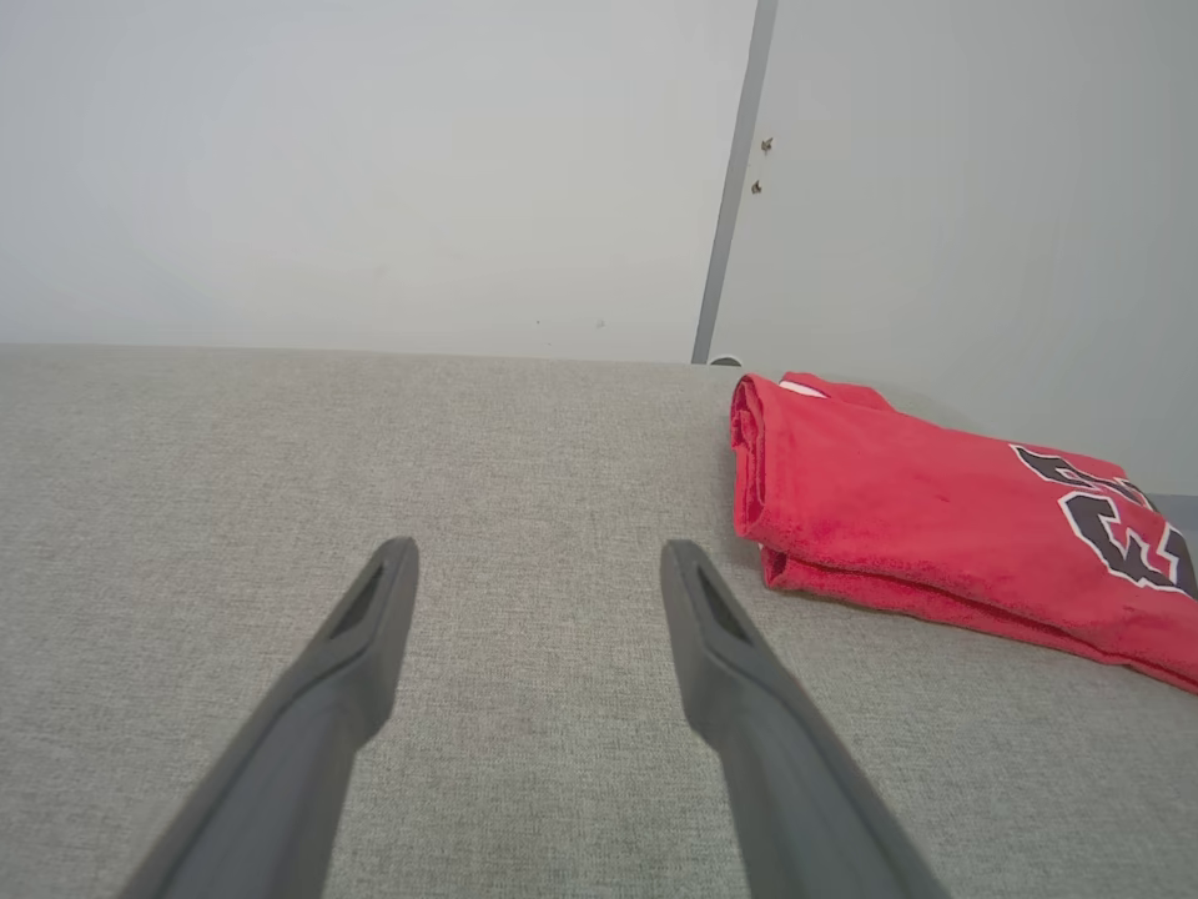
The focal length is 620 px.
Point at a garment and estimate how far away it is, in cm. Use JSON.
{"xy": [934, 522], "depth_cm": 25.1}
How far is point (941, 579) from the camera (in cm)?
23.5
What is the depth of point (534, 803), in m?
0.184
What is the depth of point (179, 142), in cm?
53.9
